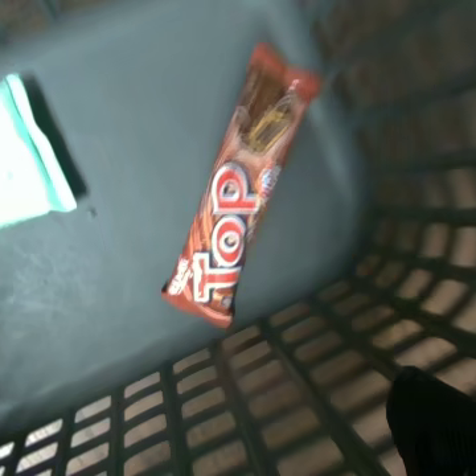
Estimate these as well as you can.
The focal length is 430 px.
The lateral shift required before the jaws line up with the red chocolate bar at x=280, y=90 is 6.2 cm right.
To be level with the red chocolate bar at x=280, y=90, the gripper must still advance 22.3 cm.
The gripper, to aim squarely at the red chocolate bar at x=280, y=90, must move in the image up.
